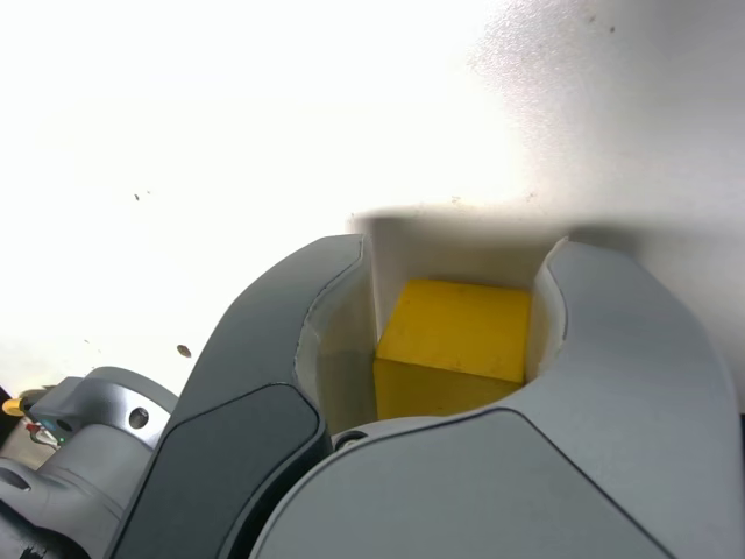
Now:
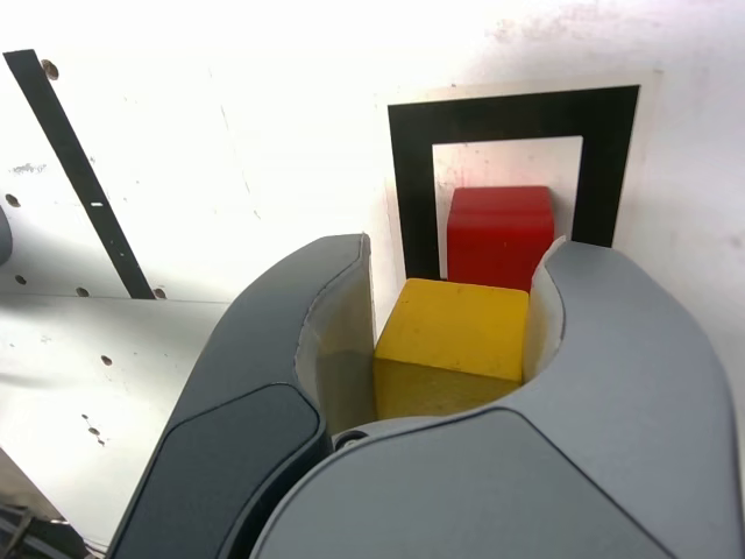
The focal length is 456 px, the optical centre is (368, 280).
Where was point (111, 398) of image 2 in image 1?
out of view
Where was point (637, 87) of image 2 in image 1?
out of view
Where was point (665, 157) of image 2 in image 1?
out of view
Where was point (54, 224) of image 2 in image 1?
hidden
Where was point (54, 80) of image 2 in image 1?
hidden
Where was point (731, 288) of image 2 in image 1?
out of view
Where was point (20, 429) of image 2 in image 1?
out of view
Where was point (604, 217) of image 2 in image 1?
out of view
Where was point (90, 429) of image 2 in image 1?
out of view
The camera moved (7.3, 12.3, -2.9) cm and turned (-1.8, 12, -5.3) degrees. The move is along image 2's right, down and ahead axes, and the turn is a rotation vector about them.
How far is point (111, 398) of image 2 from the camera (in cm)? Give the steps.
Match in image 1: out of view, so can't triangulate
Depth ≈ 38.2 cm
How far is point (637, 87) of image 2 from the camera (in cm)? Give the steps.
Match in image 1: out of view, so can't triangulate
Depth ≈ 17.0 cm
